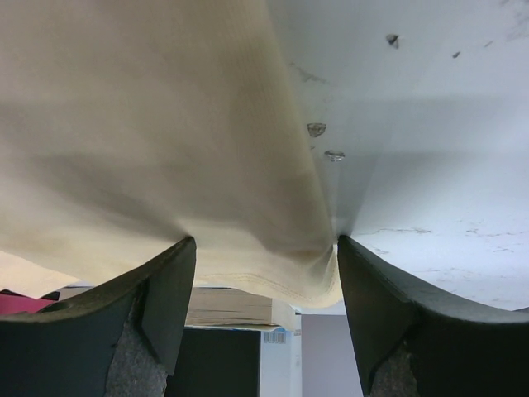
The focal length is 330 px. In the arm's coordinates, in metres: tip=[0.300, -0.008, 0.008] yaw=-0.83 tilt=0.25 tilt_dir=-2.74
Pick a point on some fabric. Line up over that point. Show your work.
Fabric: pixel (151, 128)
Spot straight below the gripper: (265, 240)
Gap right in the image ≈ -0.026 m
Gap up in the image ≈ 0.080 m
Image right, in the arm's axes = (cos(yaw), sin(yaw)) = (cos(-0.83), sin(-0.83)) = (0.675, -0.738)
Image up, in the arm's axes = (-sin(yaw), cos(yaw)) = (0.738, 0.675)
Move = gap right * image right + gap up * image up = -0.026 * (0.675, -0.738) + 0.080 * (0.738, 0.675) = (0.041, 0.073) m
New position = tip + move = (0.300, -0.008) + (0.041, 0.073) = (0.341, 0.065) m
Distance to move = sqrt(0.041^2 + 0.073^2) = 0.084 m
Lined up to begin with (within 0.02 m)? 0.084 >= 0.02, so no
